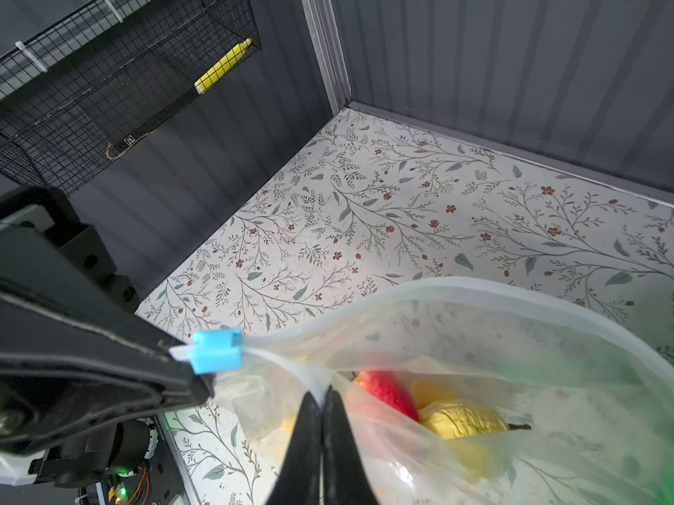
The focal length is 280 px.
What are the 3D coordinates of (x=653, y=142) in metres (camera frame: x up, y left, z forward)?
(0.144, -0.440, 0.416)

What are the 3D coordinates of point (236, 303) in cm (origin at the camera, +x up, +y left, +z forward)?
(-8.9, 18.8, 52.4)

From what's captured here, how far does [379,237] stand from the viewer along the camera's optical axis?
51.4cm

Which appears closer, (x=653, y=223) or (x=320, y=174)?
(x=653, y=223)

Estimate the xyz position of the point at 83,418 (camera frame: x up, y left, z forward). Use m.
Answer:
(-0.053, 0.086, 0.093)

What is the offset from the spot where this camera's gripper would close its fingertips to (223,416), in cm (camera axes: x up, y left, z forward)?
(-18.4, 16.8, 33.1)

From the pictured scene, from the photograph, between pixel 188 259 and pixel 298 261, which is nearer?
pixel 298 261

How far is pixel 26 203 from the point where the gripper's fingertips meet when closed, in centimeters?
14.3

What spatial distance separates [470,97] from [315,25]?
0.382 meters

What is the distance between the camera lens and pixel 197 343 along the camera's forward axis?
0.086 metres

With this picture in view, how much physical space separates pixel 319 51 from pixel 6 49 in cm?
55.7

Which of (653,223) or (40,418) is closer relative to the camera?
(40,418)

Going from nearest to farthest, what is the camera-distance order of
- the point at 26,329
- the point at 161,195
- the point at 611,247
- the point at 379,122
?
1. the point at 26,329
2. the point at 611,247
3. the point at 161,195
4. the point at 379,122

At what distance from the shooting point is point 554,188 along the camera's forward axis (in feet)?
1.547

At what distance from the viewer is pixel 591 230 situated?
1.392ft

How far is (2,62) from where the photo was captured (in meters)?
0.339

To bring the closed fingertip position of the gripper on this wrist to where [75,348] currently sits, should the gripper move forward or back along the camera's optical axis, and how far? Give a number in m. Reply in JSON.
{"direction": "back", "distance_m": 0.018}

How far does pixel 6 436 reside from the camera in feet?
0.297

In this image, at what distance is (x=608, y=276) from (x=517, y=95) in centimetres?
29.9

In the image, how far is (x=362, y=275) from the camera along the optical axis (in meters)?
0.485

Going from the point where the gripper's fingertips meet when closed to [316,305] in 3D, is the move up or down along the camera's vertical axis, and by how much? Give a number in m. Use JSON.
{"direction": "down", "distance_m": 0.035}

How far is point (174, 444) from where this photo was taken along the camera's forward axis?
427mm

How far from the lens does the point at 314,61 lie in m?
0.693

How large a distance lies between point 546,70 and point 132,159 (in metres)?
0.712

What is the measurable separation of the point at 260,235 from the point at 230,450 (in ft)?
1.168

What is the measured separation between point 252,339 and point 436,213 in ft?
1.539

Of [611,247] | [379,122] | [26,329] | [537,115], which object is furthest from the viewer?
[379,122]
